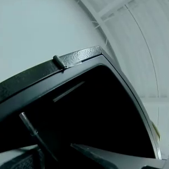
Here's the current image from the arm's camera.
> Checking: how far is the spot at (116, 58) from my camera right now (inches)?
72.5 inches.
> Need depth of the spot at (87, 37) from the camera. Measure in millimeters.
1401 millimeters.
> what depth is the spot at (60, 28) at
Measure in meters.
1.064 meters.
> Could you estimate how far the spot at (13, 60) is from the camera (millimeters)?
589 millimeters.
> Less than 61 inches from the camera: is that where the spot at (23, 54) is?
Yes.
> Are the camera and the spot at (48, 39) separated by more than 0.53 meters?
Yes.
